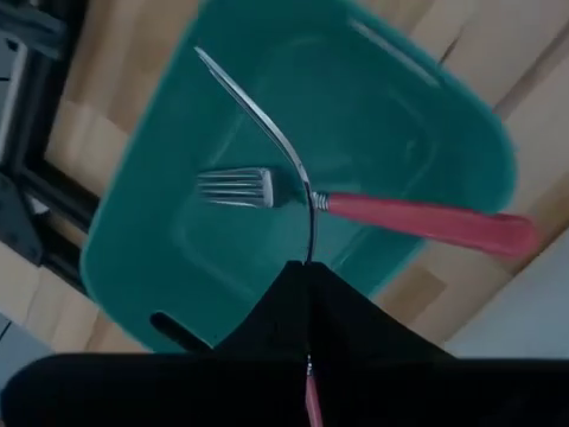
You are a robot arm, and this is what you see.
<question>How much greater is the camera distance to the spot at pixel x=80, y=336 than to the spot at pixel x=398, y=304?
(A) 5.8 cm (B) 12.4 cm (C) 8.5 cm</question>
<answer>C</answer>
<question>Find the depth of the spot at pixel x=219, y=31.
(A) 31.1 cm (B) 57.1 cm (C) 16.9 cm (D) 9.2 cm</question>
<answer>C</answer>
<question>What is the distance between the spot at pixel x=398, y=304 and the spot at pixel x=80, y=336, measured point to point?
(A) 28.6 cm (B) 18.0 cm (C) 45.5 cm</question>
<answer>A</answer>
